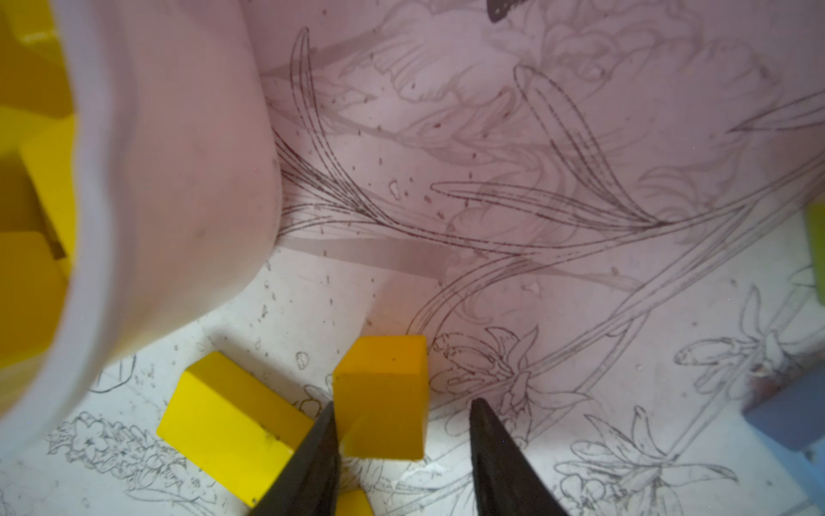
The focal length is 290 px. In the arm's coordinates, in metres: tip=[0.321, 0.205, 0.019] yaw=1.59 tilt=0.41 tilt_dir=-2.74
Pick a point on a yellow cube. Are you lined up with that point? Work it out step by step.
Yellow cube: pixel (379, 388)
Going straight down, the gripper lands at: (406, 418)
Offset right in the image ~ -0.006 m
Offset up in the image ~ 0.016 m
Image right, in the arm's axes = (cos(yaw), sin(yaw)) = (cos(1.59), sin(1.59)) = (-0.019, 1.000)
Image up, in the arm's axes = (-sin(yaw), cos(yaw)) = (-1.000, -0.019)
Move = offset right * image right + offset up * image up = -0.006 * (-0.019, 1.000) + 0.016 * (-1.000, -0.019) = (-0.016, -0.006) m
Goal = tip + move = (0.321, 0.205) + (-0.016, -0.006) = (0.305, 0.199) m
Length of the move = sqrt((-0.016)**2 + (-0.006)**2) = 0.017 m
Lined up (within 0.02 m)? 0.017 < 0.02, so yes
